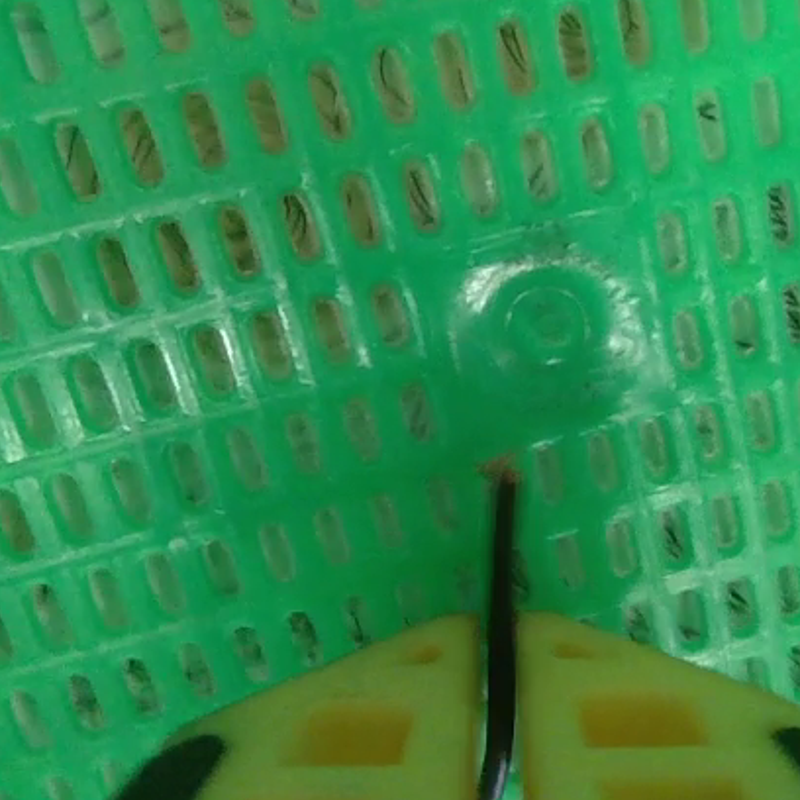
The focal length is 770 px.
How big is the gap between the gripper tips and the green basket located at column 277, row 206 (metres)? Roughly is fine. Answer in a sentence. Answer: I estimate 0.06 m.
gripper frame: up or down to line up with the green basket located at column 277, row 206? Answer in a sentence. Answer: Move up.
